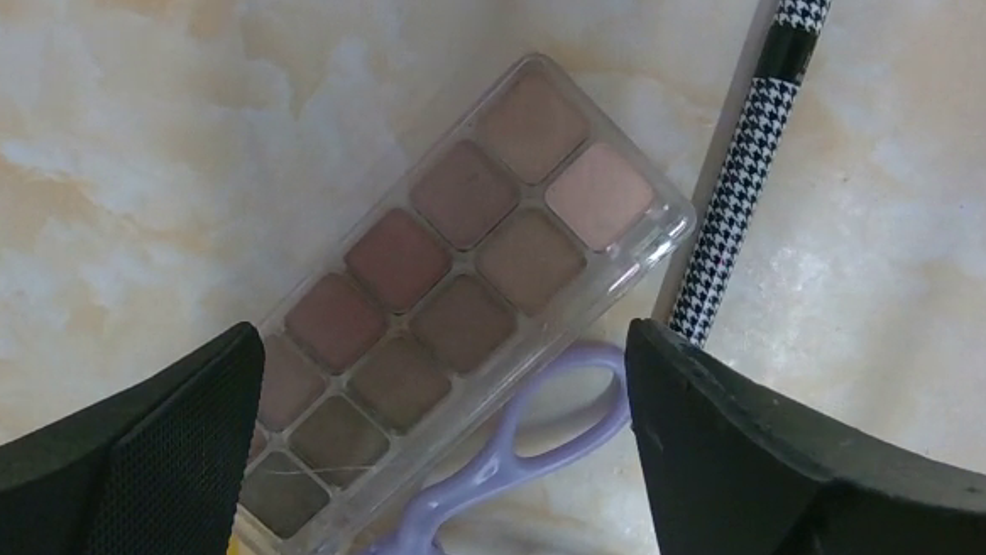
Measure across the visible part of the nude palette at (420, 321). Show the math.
Physical size ≈ 5.2 cm
Endpoints: (345, 239), (497, 405)
Apparent size = √((497 − 345)² + (405 − 239)²) = 225 px
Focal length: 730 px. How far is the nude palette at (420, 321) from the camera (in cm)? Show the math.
Distance from the camera = focal length × physical size ÷ apparent size = 730 × 5.2 ÷ 225 = 16.9 cm
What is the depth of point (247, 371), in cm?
13.6
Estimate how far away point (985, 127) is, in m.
0.157
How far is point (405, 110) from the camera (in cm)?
16.2
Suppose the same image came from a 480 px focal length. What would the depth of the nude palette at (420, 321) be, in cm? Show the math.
Distance from the camera = focal length × physical size ÷ apparent size = 480 × 5.2 ÷ 225 = 11.1 cm
